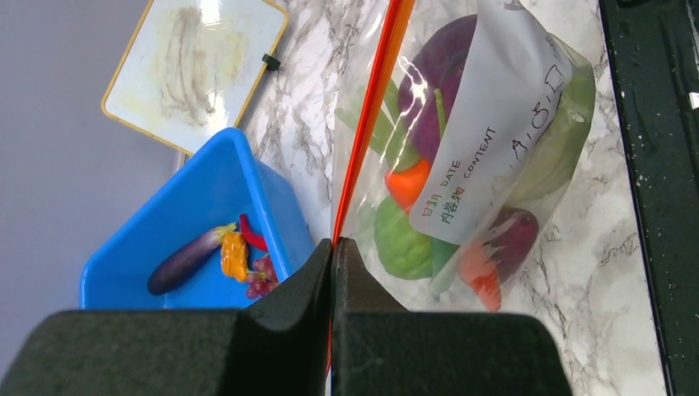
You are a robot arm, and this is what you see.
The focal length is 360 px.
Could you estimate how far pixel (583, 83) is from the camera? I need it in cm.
I'd say 17.3 cm.
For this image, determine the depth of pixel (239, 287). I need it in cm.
The depth is 54.9 cm.
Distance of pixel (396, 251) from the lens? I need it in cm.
Approximately 17.1 cm.
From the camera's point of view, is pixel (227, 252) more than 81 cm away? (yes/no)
no
